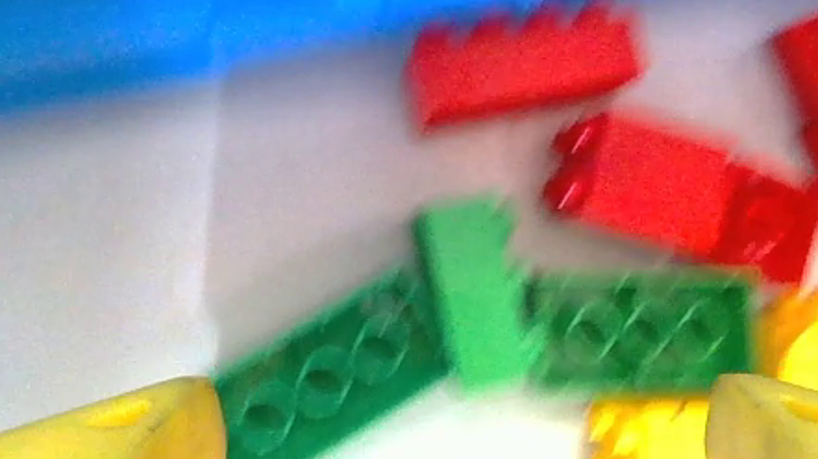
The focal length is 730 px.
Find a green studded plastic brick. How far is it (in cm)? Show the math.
Pixel: (367, 356)
Edges: (293, 331), (354, 430)
Span in pixels = √((354 − 293)² + (430 − 331)²) = 116 px
Actual span ≈ 2.9 cm
Depth = focal length × actual span ÷ span in pixels = 730 × 2.9 ÷ 116 = 18.2 cm
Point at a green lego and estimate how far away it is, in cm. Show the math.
Pixel: (461, 235)
Edges: (456, 200), (502, 381)
Span in pixels = √((502 − 456)² + (381 − 200)²) = 187 px
Actual span ≈ 4.7 cm
Depth = focal length × actual span ÷ span in pixels = 730 × 4.7 ÷ 187 = 18.3 cm
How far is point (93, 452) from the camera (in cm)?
7.2
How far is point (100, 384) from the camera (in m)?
0.19
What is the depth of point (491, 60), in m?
0.20
